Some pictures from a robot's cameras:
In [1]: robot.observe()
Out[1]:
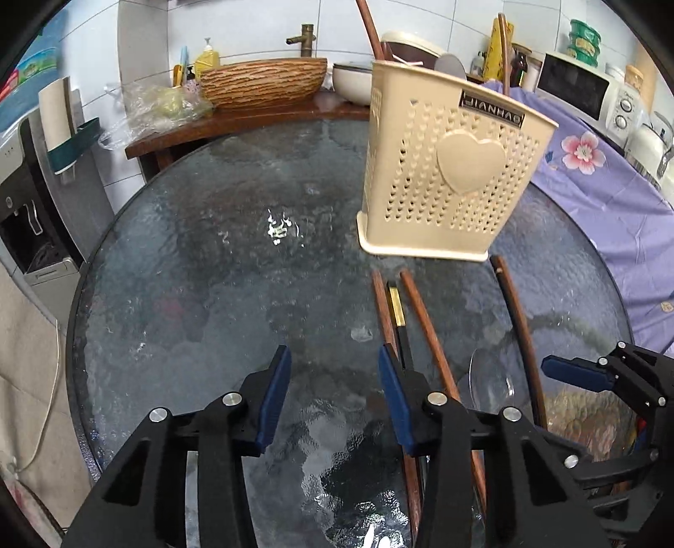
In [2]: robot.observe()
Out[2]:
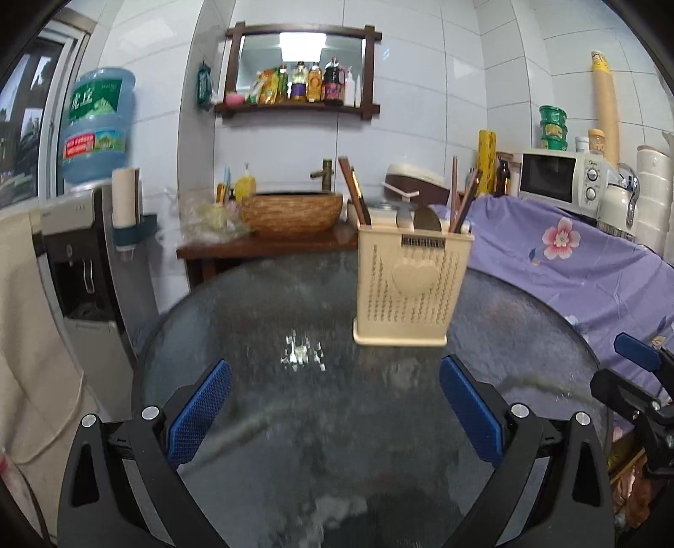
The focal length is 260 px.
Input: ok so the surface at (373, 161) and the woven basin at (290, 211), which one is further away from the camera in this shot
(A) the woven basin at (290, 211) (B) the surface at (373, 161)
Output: (B)
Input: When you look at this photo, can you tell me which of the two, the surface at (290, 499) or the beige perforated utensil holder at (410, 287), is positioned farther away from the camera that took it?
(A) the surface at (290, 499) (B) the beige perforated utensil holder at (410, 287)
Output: (B)
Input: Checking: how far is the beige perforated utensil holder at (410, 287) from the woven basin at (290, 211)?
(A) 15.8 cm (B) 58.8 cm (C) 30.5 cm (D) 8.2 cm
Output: (B)
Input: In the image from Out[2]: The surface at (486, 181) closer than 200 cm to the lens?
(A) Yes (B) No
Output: (A)
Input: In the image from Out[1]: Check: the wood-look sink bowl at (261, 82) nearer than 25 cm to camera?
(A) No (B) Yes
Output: (A)
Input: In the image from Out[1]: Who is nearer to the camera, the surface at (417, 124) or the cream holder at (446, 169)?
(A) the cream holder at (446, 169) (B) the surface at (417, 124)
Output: (B)
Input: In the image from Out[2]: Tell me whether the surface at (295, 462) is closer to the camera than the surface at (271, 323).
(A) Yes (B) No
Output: (A)
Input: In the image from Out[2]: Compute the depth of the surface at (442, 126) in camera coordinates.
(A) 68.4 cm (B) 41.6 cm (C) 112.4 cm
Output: (C)
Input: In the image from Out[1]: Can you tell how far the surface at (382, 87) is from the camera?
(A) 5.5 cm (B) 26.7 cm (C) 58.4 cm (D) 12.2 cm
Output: (D)
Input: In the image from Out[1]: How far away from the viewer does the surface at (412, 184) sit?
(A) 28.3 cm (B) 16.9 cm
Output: (B)
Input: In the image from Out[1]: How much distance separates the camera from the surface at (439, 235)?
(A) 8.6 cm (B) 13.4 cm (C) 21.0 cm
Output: (C)
